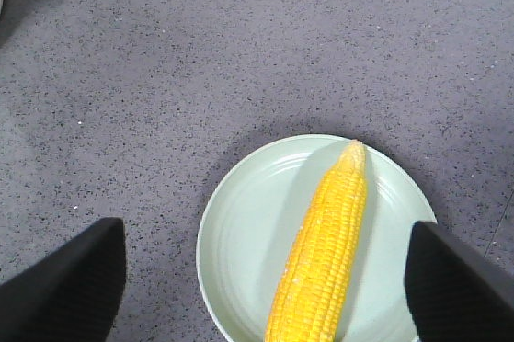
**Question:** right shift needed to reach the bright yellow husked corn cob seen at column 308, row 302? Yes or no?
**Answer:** Yes.

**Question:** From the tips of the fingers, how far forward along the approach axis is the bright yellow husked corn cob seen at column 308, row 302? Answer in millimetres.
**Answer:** 162mm.

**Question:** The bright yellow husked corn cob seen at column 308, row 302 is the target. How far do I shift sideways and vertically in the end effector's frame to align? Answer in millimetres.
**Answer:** 29mm right; 158mm down.

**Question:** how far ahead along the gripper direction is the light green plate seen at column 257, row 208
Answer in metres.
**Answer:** 0.251m.

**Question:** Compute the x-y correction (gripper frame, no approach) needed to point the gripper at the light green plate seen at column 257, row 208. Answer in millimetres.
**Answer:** 9mm left; 132mm down.

